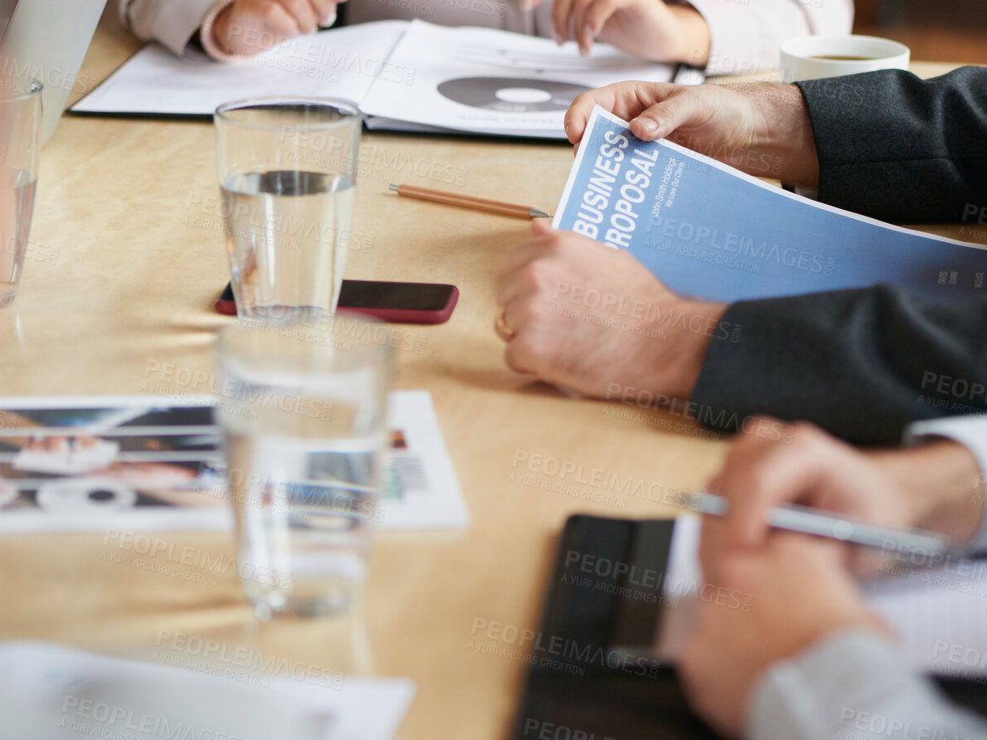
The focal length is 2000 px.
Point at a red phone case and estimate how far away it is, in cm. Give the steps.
Location: (376, 310)
Opposite edges: (213, 307), (455, 307)
Size in pixels = 455 - 213 = 242 px
Physical size ≈ 13.3 cm
Depth = focal length · physical size / size in pixels = 2000 · 13.3 / 242 = 109.9 cm
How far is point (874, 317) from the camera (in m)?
1.012
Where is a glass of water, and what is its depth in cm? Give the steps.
Location: (303, 457)
Opposite edges: (303, 614), (306, 326)
Size in pixels = √((306 - 303)² + (614 - 326)²) = 288 px
Physical size ≈ 11.8 cm
Depth = focal length · physical size / size in pixels = 2000 · 11.8 / 288 = 81.9 cm
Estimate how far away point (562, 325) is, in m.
1.024
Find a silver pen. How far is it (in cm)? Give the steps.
Location: (835, 528)
Opposite edges: (681, 497), (960, 551)
Size in pixels = √((960 - 681)² + (551 - 497)²) = 284 px
Physical size ≈ 11.3 cm
Depth = focal length · physical size / size in pixels = 2000 · 11.3 / 284 = 79.6 cm
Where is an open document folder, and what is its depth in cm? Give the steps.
Location: (387, 79)
Opposite edges: (71, 109), (699, 75)
Size in pixels = √((699 - 71)² + (109 - 75)²) = 629 px
Physical size ≈ 47.3 cm
Depth = focal length · physical size / size in pixels = 2000 · 47.3 / 629 = 150.4 cm
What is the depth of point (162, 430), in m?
0.948
